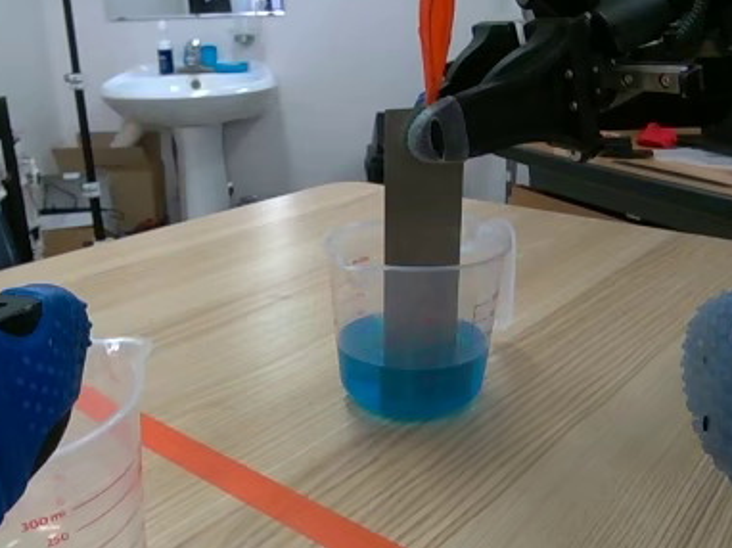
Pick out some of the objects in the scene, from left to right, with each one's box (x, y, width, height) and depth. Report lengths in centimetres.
- cardboard box: [42, 226, 52, 31], 235.2 cm
- cardboard box: [52, 132, 115, 100], 257.5 cm
- white pedestal sink: [102, 63, 174, 155], 235.7 cm
- soap bottle: [157, 21, 17, 54], 261.3 cm
- clear plastic measuring cup: [324, 217, 191, 203], 35.6 cm
- red plastic block: [636, 123, 42, 26], 112.8 cm

